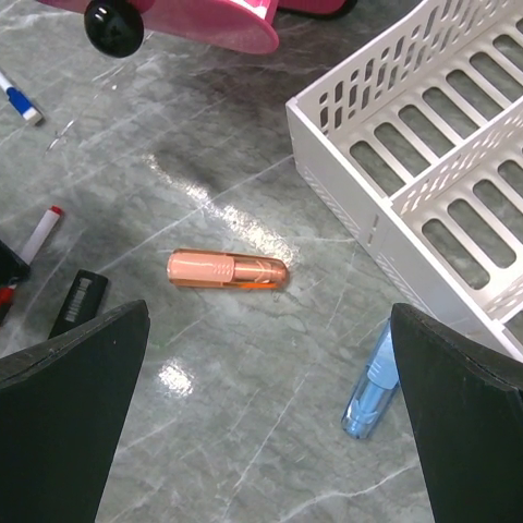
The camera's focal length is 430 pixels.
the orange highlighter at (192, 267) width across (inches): 1.0
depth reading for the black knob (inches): 8.8
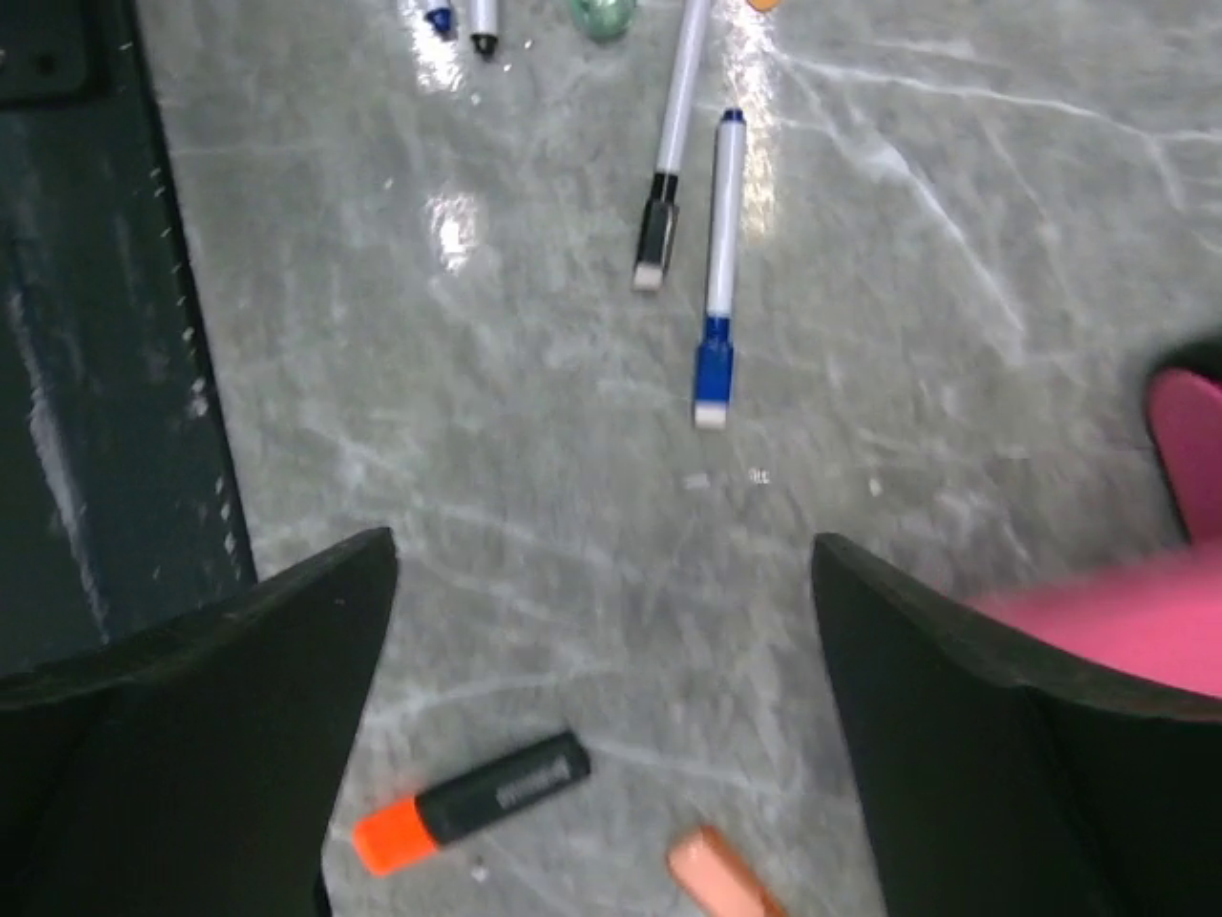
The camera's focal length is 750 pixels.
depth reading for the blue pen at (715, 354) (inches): 10.8
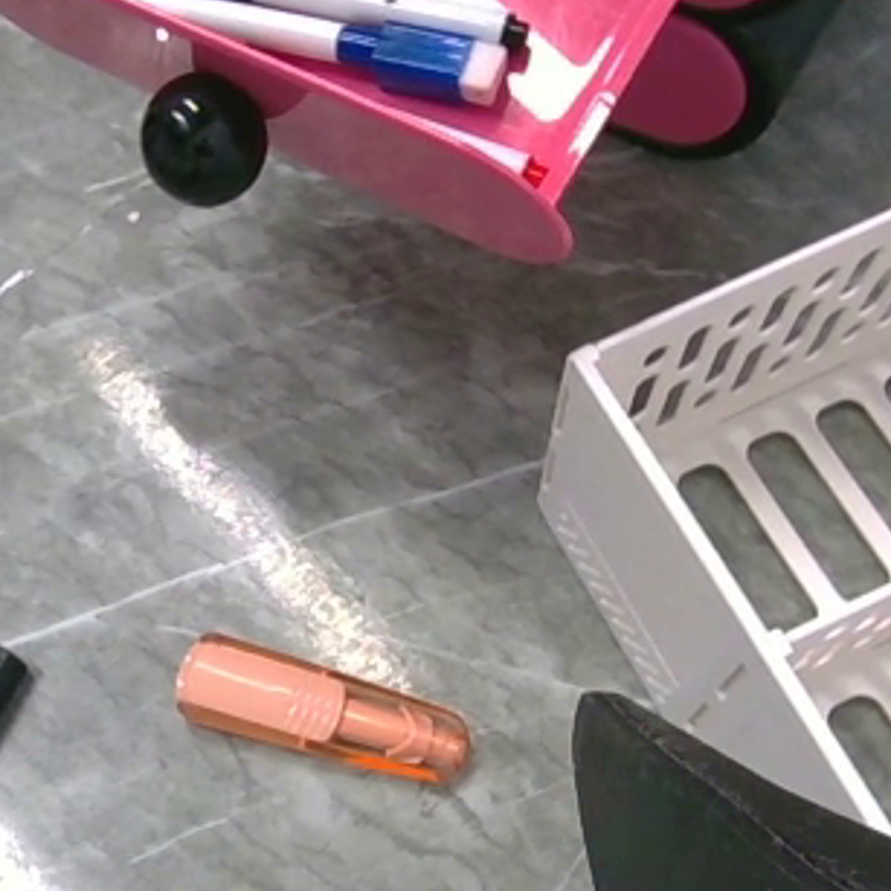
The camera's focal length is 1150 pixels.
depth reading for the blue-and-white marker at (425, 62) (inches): 10.5
